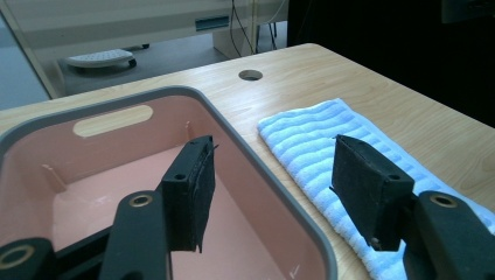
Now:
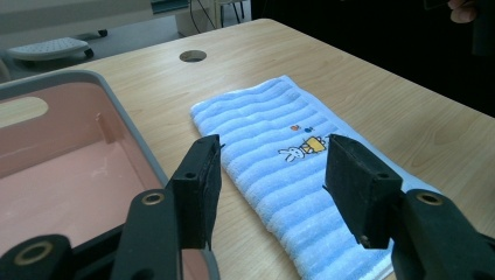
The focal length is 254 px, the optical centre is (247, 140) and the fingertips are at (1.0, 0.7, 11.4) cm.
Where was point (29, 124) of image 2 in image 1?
[137, 126]
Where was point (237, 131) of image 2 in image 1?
[302, 145]
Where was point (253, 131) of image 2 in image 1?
[316, 146]
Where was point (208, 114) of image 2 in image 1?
[274, 129]
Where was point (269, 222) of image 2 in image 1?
[338, 224]
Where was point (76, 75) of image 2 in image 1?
[180, 90]
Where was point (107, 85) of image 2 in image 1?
[207, 99]
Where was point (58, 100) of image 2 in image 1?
[162, 109]
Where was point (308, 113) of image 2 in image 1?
[362, 134]
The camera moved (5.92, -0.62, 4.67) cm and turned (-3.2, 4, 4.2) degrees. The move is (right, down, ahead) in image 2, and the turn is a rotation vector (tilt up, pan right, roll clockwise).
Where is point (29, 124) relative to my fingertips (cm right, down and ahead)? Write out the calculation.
Same point in image 1: (137, 126)
Lens distortion: small
Without the rotation = (137, 126) rotated by (3.2, -4, -4.2) degrees = (113, 120)
Parallax in x = 113 − 29 = 84 px
Pixels from centre = 113 − 247 = -134 px
Depth = (focal length × move right − pixels from centre × move ahead) / parallax = (254 × 5.92 − (-134) × 4.67) / 84 = (1503.68 − (-625.78)) / 84 = 2129.46 / 84 = 25.4 cm
Right of the camera ≈ -22.0 cm
Down from the camera ≈ -1.6 cm
Offset = (right, down, depth) − fingertips = (-22.0, -1.6, 25.4) − (1.0, 0.7, 11.4) = (-23.0, -2.3, 14.0) cm
Between the fingers? no
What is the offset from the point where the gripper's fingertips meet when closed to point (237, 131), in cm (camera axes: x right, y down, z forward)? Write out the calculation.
Same point in image 1: (302, 145)
Lens distortion: small
Without the rotation = (302, 145) rotated by (3.2, -4, -4.2) degrees = (283, 127)
Parallax in x = 283 − 237 = 46 px
Pixels from centre = 283 − 247 = 36 px
Depth = (focal length × move right − pixels from centre × move ahead) / parallax = (254 × 5.92 − 36 × 4.67) / 46 = (1503.68 − 168.12) / 46 = 1335.56 / 46 = 29.0 cm
Right of the camera = (x − centre x) × depth / focal length = (237 − 247) × 29.0 / 254 = -1.1 cm
Down from the camera = (y − centre y) × depth / focal length = (131 − 140) × 29.0 / 254 = -1.0 cm
Offset = (right, down, depth) − fingertips = (-1.1, -1.0, 29.0) − (1.0, 0.7, 11.4) = (-2.1, -1.7, 17.6) cm
Between the fingers? no
